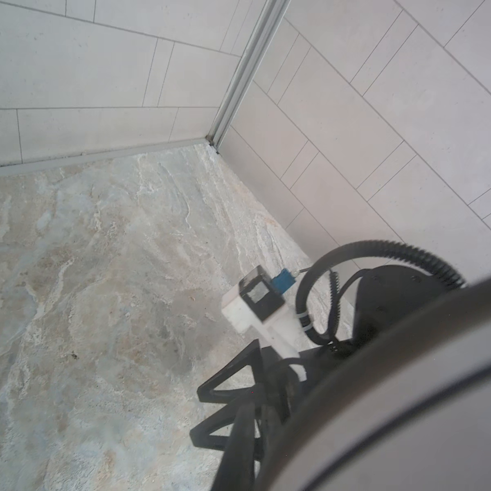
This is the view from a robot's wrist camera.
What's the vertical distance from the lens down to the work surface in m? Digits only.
0.391
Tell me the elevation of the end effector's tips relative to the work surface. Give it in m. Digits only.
0.300
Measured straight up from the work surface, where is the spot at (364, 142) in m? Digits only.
0.246
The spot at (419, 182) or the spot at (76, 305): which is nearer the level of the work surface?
spot at (76, 305)
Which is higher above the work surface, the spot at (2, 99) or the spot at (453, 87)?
spot at (453, 87)
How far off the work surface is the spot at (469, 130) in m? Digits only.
0.380
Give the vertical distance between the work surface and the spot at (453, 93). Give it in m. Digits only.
0.400
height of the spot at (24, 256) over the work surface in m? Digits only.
0.000
